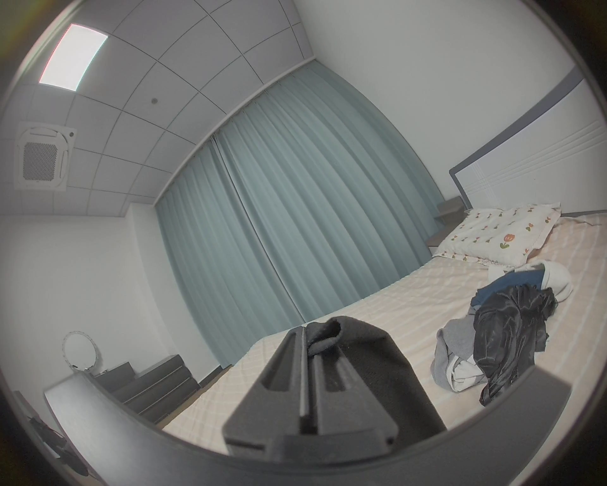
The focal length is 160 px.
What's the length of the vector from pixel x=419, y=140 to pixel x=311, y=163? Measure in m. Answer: 0.98 meters
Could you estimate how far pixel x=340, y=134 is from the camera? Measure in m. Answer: 1.38 meters
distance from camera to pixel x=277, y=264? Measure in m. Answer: 1.60 meters
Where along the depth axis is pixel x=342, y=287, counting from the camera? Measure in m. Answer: 1.44 meters
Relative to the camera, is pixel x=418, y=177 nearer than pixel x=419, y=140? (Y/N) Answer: N
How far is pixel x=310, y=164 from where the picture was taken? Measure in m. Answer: 1.47 meters
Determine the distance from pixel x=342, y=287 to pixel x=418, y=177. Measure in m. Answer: 1.21 meters
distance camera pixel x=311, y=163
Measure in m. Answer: 1.47 meters
